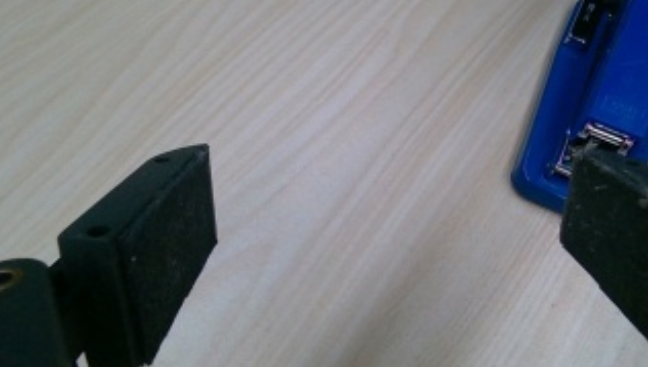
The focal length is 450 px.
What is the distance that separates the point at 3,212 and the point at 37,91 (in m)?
0.07

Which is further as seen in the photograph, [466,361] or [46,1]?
[46,1]

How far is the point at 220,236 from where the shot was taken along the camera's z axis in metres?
0.19

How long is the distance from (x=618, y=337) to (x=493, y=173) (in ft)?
0.26

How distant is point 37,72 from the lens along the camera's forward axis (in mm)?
238

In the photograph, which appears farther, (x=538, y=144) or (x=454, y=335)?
(x=538, y=144)

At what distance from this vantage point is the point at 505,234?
18.2 centimetres

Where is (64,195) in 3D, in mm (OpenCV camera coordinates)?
(-114, 5, 205)

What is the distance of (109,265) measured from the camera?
0.230ft

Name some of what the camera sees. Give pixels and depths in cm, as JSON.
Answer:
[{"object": "stapler", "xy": [622, 78], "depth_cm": 16.6}]

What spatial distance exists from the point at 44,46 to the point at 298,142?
0.15m

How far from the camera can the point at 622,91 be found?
16.4 centimetres

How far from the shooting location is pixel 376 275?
179 millimetres

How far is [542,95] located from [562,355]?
4.54 inches

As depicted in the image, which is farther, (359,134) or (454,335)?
(359,134)

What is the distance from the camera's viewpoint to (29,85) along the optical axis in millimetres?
235

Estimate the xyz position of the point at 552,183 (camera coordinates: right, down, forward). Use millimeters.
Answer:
(95, 0, 178)

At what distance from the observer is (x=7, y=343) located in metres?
0.06
